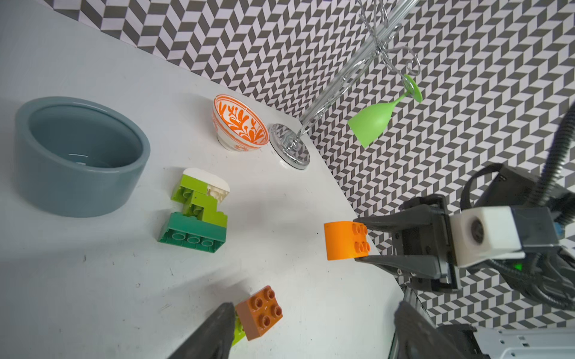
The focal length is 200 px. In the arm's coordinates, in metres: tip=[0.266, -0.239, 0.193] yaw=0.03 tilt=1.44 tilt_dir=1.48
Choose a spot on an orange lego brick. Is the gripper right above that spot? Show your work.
Orange lego brick: at (258, 310)
Spot straight below the gripper: below the image
Error right in the image ≈ 0.035 m
Error up in the image ≈ 0.043 m
Image right, in the arm's axes = (cos(yaw), sin(yaw)) = (cos(0.03), sin(0.03)) = (1.000, 0.030)
Image up, in the arm's axes = (-sin(yaw), cos(yaw)) = (-0.030, 1.000)
Move = error right * image right + error up * image up = 0.035 * (1.000, 0.030) + 0.043 * (-0.030, 1.000) = (0.034, 0.044) m
New position = tip + move = (0.266, -0.239) + (0.034, 0.044) = (0.300, -0.195) m
Length of the move = sqrt(0.034^2 + 0.044^2) = 0.056 m
Lined up (within 0.02 m)? 0.056 >= 0.02, so no
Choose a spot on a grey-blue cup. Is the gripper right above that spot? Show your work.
Grey-blue cup: at (81, 148)
Spot straight below the gripper: below the image
Error right in the image ≈ -0.169 m
Error up in the image ≈ 0.134 m
Image right, in the arm's axes = (cos(yaw), sin(yaw)) = (cos(0.03), sin(0.03)) = (1.000, 0.030)
Image up, in the arm's axes = (-sin(yaw), cos(yaw)) = (-0.030, 1.000)
Move = error right * image right + error up * image up = -0.169 * (1.000, 0.030) + 0.134 * (-0.030, 1.000) = (-0.173, 0.129) m
New position = tip + move = (0.266, -0.239) + (-0.173, 0.129) = (0.093, -0.110) m
Length of the move = sqrt((-0.173)^2 + 0.129^2) = 0.216 m
Lined up (within 0.02 m)? 0.216 >= 0.02, so no
